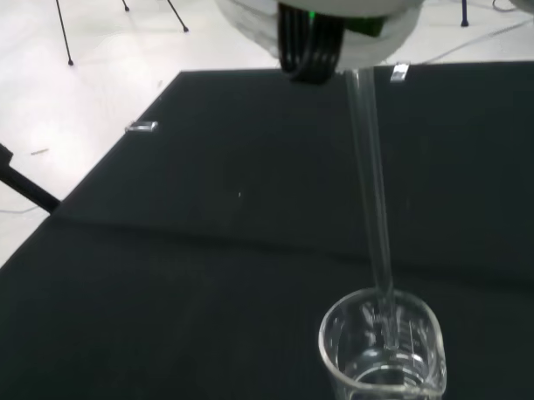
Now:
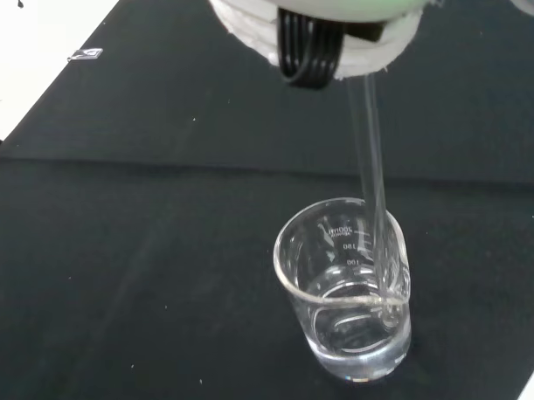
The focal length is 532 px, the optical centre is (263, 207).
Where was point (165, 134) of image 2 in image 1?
[212, 206]
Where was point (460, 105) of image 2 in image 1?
[492, 200]
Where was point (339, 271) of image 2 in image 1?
[375, 353]
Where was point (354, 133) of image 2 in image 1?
[390, 218]
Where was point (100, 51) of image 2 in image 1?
[156, 124]
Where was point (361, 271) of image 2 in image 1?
[396, 355]
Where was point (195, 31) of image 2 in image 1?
[244, 112]
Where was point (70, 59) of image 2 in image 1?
[127, 130]
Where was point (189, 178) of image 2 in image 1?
[232, 250]
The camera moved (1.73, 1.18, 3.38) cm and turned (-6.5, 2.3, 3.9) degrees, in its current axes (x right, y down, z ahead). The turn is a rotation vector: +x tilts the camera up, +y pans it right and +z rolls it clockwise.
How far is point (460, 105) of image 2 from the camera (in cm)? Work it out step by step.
Match in image 1: (492, 200)
Lens distortion: small
Corrected for the turn = (492, 200) rotated by (6.5, -2.3, -3.9) degrees = (466, 125)
Parallax in y = 125 - 105 = 20 px
Pixels from centre = 125 - 207 = -82 px
Depth = (focal length * move down - pixels from centre * move ahead) / parallax = (532 * 1.18 - (-82) * 3.38) / 20 = (627.76 - (-277.16)) / 20 = 904.92 / 20 = 45.2 cm
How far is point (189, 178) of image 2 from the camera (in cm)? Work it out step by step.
Match in image 1: (232, 250)
Lens distortion: small
Corrected for the turn = (232, 250) rotated by (6.5, -2.3, -3.9) degrees = (212, 192)
Parallax in x = 212 - 189 = 23 px
Pixels from centre = 212 - 263 = -51 px
Depth = (focal length * move right - pixels from centre * move ahead) / parallax = (532 * 1.73 - (-51) * 3.38) / 23 = (920.36 - (-172.38)) / 23 = 1092.74 / 23 = 47.5 cm
